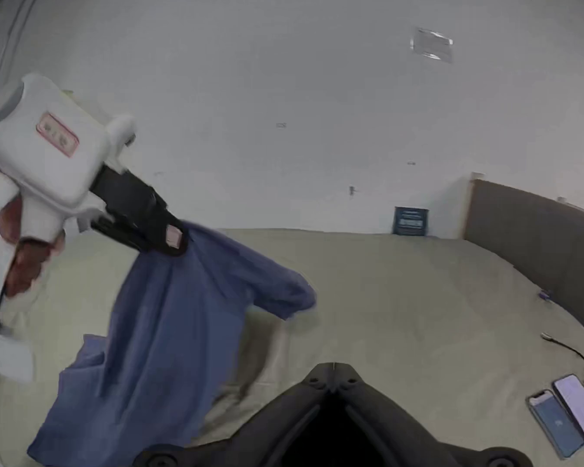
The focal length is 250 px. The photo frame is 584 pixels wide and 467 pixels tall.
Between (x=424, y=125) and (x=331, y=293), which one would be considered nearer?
(x=331, y=293)

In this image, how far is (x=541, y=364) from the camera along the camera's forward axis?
260mm

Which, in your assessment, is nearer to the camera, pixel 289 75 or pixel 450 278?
pixel 450 278

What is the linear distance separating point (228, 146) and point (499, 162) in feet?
4.536

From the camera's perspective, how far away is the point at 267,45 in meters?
0.945

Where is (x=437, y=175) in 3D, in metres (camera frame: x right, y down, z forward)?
(0.685, -0.300, 1.032)

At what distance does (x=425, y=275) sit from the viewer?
647 mm

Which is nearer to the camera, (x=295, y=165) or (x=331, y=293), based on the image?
(x=331, y=293)

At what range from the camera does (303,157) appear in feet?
3.564

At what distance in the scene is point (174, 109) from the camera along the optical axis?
1067 millimetres

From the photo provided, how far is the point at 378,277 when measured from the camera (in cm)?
64.8

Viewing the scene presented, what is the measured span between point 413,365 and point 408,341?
6.0cm

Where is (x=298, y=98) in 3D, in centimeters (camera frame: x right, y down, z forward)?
(1.0, -60.0, 101.0)

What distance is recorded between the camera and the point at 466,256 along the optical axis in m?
0.761

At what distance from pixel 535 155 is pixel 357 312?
145.4 cm

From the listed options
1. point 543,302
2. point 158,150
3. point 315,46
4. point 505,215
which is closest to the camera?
point 543,302

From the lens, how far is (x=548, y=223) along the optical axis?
47.7cm

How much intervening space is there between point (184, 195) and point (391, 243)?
1.004m

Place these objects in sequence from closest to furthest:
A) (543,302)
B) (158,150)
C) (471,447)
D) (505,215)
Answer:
(471,447)
(543,302)
(505,215)
(158,150)

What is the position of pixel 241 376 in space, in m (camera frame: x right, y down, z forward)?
(-0.089, 0.222, 0.346)

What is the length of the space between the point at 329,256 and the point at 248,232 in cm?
43.6

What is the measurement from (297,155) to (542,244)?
1021 mm

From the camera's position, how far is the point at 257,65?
978 mm
